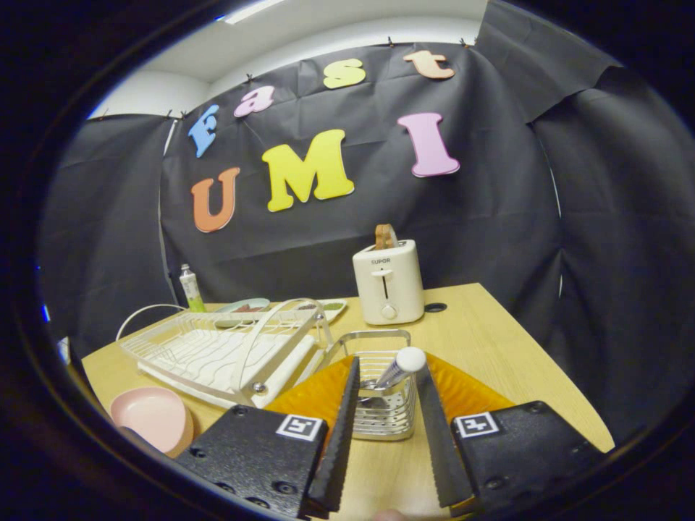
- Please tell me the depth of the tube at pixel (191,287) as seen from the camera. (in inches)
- Roughly 25.8 inches.
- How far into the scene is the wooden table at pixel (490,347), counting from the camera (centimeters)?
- Looks like 26.0 centimeters.
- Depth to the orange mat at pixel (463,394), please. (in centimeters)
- It's about 8.0 centimeters away.
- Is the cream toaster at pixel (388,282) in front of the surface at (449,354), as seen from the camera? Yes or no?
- no
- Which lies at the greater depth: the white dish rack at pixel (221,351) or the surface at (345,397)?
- The white dish rack at pixel (221,351), it's more distant.
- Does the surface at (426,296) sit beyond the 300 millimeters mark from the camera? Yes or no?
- yes
